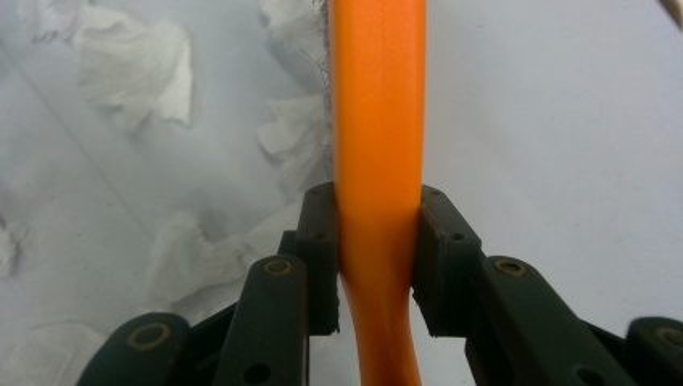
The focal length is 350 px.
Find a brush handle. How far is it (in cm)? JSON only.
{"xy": [379, 121], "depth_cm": 8.2}
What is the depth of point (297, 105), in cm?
17.2
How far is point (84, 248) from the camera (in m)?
0.156
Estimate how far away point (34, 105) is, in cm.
15.9
